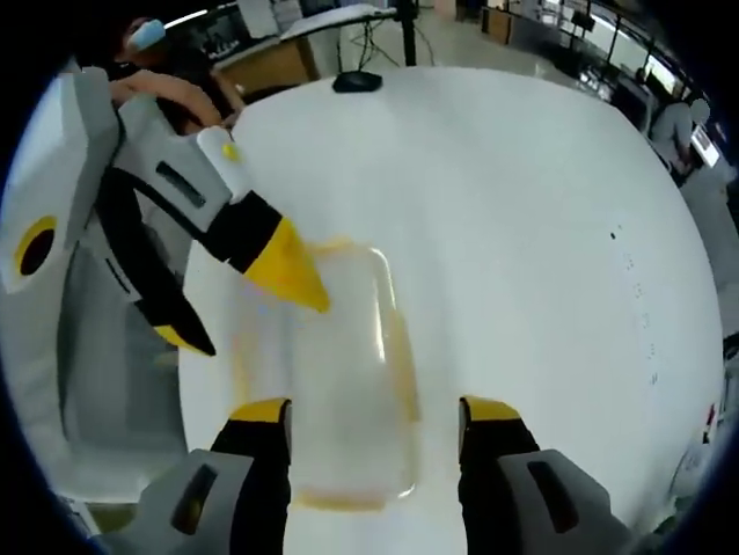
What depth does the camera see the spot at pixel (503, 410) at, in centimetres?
Roughly 7.8 centimetres from the viewpoint.
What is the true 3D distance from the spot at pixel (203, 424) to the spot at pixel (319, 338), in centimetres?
My estimate is 18.5 centimetres.
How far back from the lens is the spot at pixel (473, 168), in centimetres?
Its depth is about 26.5 centimetres.
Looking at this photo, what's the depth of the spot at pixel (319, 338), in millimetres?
The spot at pixel (319, 338) sits about 217 millimetres away.
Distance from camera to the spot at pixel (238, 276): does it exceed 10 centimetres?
Yes
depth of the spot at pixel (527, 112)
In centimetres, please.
The spot at pixel (527, 112) sits about 30.9 centimetres away.
